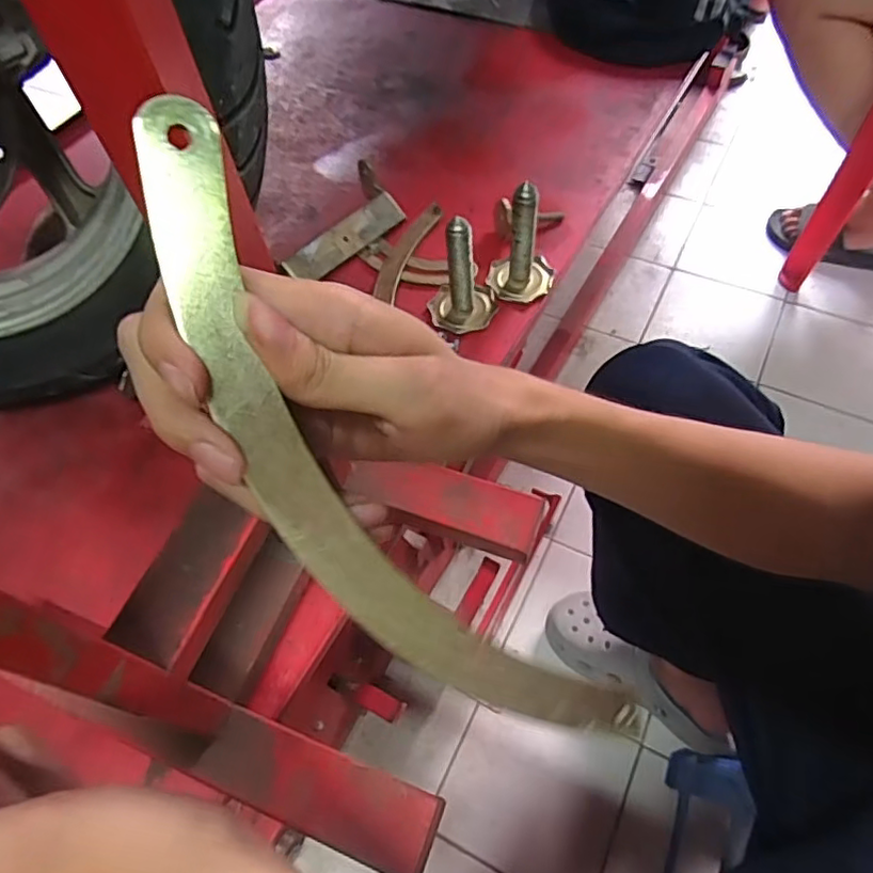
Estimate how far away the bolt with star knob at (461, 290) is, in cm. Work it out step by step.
Edge pixels: (449, 221), (484, 329)
Real size ≈ 8.8 cm
Apparent size = sqrt((484 - 449)^2 + (329 - 221)^2) = 114 px
Focal length ≈ 640 px
Distance from the camera = focal length * real size / apparent size = 640 * 8.8 / 114 = 49.4 cm
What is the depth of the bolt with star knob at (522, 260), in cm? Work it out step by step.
Edge pixels: (534, 184), (502, 300)
Real size ≈ 9.5 cm
Apparent size = sqrt((534 - 502)^2 + (300 - 184)^2) = 120 px
Distance from the camera = focal length * real size / apparent size = 640 * 9.5 / 120 = 50.7 cm
